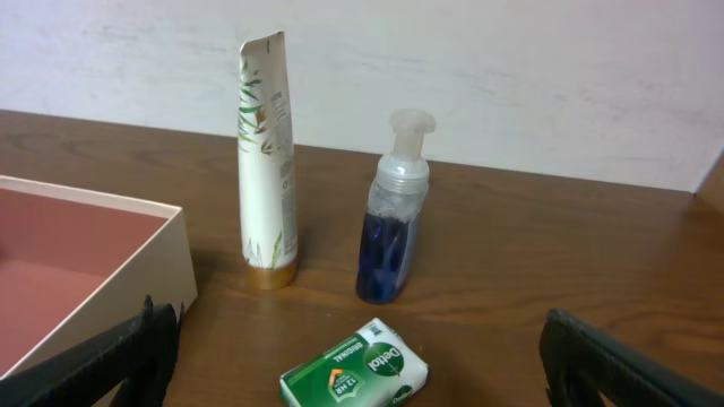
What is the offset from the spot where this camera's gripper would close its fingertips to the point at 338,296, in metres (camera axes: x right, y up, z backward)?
(-0.018, -0.052, -0.240)

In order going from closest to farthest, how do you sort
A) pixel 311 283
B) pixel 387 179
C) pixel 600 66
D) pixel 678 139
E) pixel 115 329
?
pixel 115 329
pixel 387 179
pixel 311 283
pixel 600 66
pixel 678 139

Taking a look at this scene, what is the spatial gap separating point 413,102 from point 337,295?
1.174 feet

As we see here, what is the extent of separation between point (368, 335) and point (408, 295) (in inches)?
3.52

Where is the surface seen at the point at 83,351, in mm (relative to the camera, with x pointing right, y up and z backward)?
(-51, -28, -67)

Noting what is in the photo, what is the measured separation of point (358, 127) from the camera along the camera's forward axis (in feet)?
1.979

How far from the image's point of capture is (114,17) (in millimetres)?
539

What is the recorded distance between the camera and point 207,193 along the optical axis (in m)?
0.463

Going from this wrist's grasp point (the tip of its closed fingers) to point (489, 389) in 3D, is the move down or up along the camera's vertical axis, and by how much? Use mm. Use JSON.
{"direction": "down", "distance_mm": 104}

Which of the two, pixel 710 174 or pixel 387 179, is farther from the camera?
pixel 710 174

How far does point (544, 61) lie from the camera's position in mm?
536

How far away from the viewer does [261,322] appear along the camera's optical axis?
301mm

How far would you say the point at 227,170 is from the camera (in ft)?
1.713

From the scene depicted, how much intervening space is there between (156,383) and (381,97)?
53.9 centimetres

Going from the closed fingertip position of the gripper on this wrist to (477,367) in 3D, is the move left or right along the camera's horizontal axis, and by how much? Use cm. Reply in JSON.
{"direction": "right", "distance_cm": 9.3}

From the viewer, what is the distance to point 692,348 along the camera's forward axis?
32.4cm

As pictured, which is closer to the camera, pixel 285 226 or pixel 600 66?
pixel 285 226

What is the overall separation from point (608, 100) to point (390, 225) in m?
0.479

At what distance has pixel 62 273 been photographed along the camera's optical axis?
0.322 meters

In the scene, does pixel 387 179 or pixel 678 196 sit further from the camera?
pixel 678 196

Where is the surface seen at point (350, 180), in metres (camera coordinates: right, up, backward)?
(-0.012, 0.031, -0.534)

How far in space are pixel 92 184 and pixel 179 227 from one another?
27.3cm

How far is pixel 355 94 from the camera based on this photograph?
1.890 feet

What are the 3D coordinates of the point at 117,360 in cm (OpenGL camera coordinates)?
(-4.8, -3.1, -7.2)

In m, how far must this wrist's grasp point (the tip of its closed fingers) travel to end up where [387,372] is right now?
0.166

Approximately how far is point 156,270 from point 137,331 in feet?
0.635

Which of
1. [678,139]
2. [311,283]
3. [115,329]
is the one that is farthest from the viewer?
[678,139]
